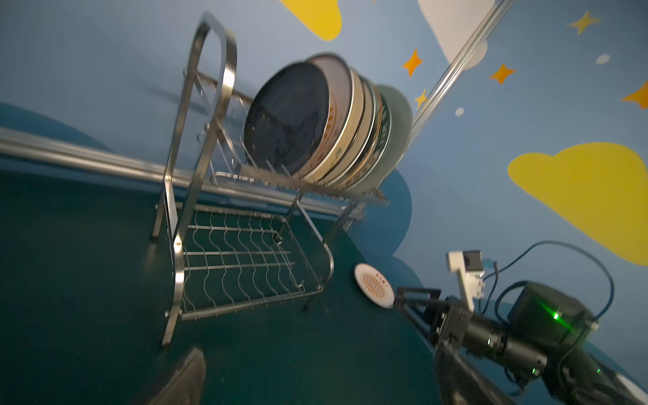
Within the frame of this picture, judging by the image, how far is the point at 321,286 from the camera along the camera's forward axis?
1.728ft

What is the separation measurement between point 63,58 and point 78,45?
0.032 metres

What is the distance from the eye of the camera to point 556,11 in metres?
0.626

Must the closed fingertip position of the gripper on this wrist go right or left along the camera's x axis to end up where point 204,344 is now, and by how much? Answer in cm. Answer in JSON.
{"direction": "left", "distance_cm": 19.9}

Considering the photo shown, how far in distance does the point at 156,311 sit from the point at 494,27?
113.7 cm

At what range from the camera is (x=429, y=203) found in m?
0.819

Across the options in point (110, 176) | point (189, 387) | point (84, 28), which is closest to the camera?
point (189, 387)

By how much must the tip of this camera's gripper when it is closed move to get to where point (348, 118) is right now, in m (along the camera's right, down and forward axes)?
(0.038, -0.177, 0.214)

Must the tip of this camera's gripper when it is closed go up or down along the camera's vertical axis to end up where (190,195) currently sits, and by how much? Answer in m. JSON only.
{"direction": "up", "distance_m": 0.078}

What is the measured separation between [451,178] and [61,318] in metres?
0.970

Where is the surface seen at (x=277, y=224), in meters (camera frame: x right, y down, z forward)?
(-0.137, 0.021, 0.730)

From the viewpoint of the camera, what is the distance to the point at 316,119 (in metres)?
0.327

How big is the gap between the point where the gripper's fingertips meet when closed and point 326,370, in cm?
46.0

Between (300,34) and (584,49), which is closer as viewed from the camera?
(300,34)

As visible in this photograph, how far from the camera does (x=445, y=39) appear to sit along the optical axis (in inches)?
27.50

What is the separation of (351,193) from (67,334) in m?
0.437

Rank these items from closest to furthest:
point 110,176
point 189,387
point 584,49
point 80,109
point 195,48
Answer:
point 189,387 → point 195,48 → point 80,109 → point 110,176 → point 584,49

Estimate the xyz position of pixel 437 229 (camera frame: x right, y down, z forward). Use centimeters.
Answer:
(41.4, 3.7, 79.9)

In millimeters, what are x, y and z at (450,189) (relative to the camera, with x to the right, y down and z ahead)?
(447, -93, 779)

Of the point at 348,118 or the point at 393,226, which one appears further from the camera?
the point at 393,226

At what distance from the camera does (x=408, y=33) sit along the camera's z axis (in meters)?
0.627

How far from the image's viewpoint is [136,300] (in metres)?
0.378

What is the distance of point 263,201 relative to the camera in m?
0.704

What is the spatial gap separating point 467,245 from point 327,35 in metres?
0.703

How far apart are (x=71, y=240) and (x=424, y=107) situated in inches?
39.89

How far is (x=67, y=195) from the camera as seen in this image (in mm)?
436
